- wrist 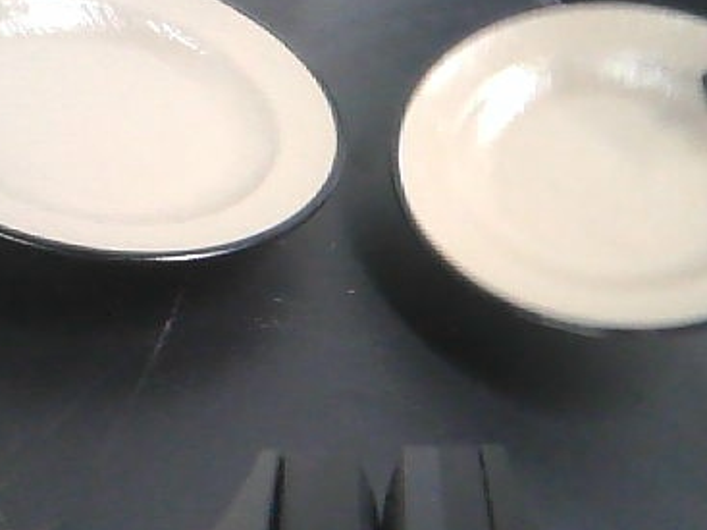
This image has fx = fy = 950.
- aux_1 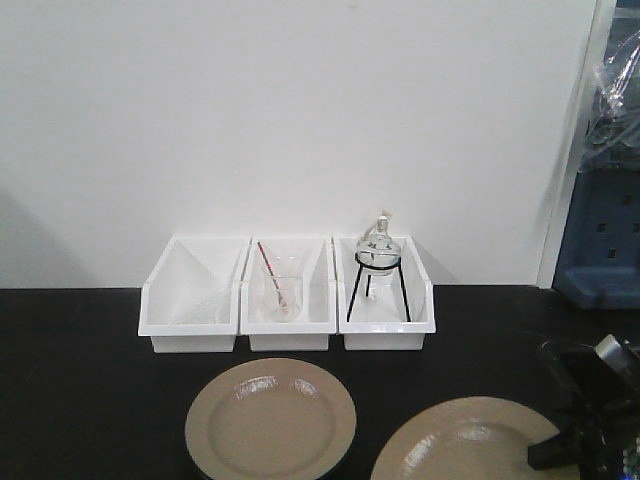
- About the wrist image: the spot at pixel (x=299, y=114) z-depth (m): 0.474
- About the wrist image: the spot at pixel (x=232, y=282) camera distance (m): 0.452
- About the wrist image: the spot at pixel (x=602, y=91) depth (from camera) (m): 0.514
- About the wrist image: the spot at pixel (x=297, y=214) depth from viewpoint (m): 0.422
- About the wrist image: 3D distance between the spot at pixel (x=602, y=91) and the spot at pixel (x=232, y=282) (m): 0.226
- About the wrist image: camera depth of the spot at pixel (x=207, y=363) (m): 0.412
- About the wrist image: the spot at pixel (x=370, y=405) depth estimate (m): 0.423
